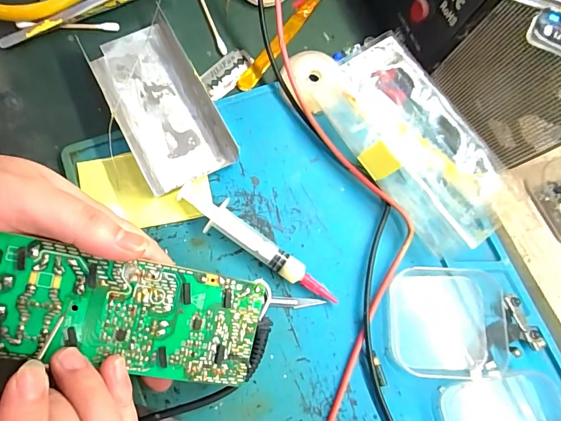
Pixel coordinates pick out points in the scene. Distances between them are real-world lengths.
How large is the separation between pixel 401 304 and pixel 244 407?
11.5 cm

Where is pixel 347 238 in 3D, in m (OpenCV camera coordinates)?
(0.042, 0.019, 0.251)

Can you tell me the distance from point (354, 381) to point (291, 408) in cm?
4.1

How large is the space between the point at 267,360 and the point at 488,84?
0.704ft

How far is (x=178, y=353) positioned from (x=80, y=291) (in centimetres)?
5.7

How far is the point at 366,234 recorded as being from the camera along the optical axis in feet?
0.832

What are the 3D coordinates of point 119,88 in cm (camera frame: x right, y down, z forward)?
(-11.3, -8.5, 25.4)

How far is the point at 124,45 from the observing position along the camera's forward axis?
0.265 meters

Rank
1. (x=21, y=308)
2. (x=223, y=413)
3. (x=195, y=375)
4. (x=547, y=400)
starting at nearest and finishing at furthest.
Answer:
(x=21, y=308), (x=195, y=375), (x=223, y=413), (x=547, y=400)

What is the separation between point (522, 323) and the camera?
247 mm

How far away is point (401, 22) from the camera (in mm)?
274

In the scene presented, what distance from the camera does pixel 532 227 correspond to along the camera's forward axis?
281 millimetres

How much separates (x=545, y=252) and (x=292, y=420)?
0.203m

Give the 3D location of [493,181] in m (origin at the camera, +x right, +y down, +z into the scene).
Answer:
(0.122, -0.016, 0.240)

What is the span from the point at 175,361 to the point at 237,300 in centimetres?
4.4

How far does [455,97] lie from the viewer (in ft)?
0.885

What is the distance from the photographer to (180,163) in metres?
0.242

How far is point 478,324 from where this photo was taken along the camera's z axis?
0.244 m

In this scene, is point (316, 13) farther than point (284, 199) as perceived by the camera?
Yes

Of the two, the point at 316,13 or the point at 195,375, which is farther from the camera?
the point at 316,13

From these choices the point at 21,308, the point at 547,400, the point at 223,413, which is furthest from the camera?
the point at 547,400

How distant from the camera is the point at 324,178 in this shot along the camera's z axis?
0.855ft

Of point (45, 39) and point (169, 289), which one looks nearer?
point (169, 289)
